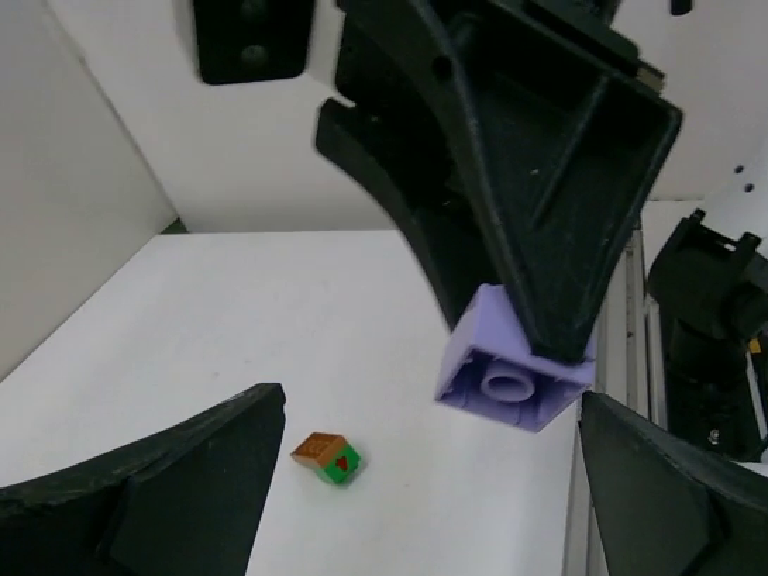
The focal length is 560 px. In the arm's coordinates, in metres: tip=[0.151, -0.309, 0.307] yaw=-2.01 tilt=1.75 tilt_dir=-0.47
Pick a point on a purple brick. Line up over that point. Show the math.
Purple brick: at (515, 379)
Spot straight below the gripper: below the picture
Gap right in the picture ~ 0.024 m
Gap up in the picture ~ -0.002 m
Picture right, in the arm's axes = (cos(yaw), sin(yaw)) = (cos(-2.01), sin(-2.01)) = (-0.425, -0.905)
Picture up, in the arm's axes = (-sin(yaw), cos(yaw)) = (0.905, -0.425)
Move = gap right * picture right + gap up * picture up = 0.024 * (-0.425, -0.905) + (-0.002) * (0.905, -0.425) = (-0.012, -0.021) m
Goal = tip + move = (0.151, -0.309) + (-0.012, -0.021) = (0.139, -0.330) m
Length of the move = sqrt((-0.012)**2 + (-0.021)**2) = 0.024 m
Lined up before the move (within 0.02 m)? 0.024 >= 0.02, so no
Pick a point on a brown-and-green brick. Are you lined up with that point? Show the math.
Brown-and-green brick: at (327, 458)
Spot straight below the gripper: below the picture
Gap right in the picture ~ -0.143 m
Gap up in the picture ~ 0.188 m
Picture right, in the arm's axes = (cos(yaw), sin(yaw)) = (cos(-2.01), sin(-2.01)) = (-0.425, -0.905)
Picture up, in the arm's axes = (-sin(yaw), cos(yaw)) = (0.905, -0.425)
Move = gap right * picture right + gap up * picture up = -0.143 * (-0.425, -0.905) + 0.188 * (0.905, -0.425) = (0.231, 0.050) m
Goal = tip + move = (0.151, -0.309) + (0.231, 0.050) = (0.382, -0.259) m
Length of the move = sqrt(0.231**2 + 0.050**2) = 0.236 m
Lined up (within 0.02 m)? 0.236 >= 0.02, so no
